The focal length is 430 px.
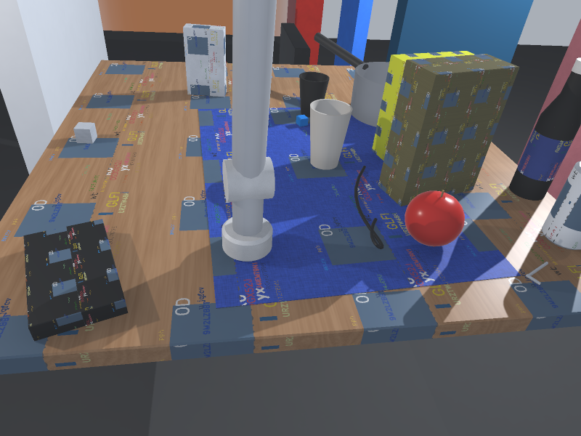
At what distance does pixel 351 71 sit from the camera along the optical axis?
1.260 m

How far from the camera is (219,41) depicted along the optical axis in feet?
3.154

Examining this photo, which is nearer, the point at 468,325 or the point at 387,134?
the point at 468,325

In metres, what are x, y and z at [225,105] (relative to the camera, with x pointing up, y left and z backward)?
(0.258, 0.149, -0.997)

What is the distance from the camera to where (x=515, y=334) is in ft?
5.455

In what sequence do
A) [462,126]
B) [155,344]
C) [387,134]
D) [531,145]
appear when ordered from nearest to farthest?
1. [155,344]
2. [462,126]
3. [531,145]
4. [387,134]

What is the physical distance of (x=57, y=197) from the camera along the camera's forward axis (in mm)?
668

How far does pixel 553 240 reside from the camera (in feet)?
2.154

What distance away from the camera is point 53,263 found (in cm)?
52.1

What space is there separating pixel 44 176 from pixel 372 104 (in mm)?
647

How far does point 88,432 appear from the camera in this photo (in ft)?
4.126

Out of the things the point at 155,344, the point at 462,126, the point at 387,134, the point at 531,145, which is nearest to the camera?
the point at 155,344

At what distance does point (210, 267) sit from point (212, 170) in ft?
0.811

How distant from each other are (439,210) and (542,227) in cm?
21.9

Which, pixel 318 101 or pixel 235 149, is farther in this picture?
pixel 318 101

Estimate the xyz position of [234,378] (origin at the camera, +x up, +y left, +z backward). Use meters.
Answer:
(-0.530, 0.185, -1.429)

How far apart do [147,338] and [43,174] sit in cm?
40.6

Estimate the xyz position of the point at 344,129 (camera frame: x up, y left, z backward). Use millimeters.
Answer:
(152, -93, -748)

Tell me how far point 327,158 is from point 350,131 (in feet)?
0.611

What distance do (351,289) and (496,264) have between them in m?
0.222

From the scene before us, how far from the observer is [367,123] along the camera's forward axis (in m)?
0.964

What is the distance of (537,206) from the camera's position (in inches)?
29.29
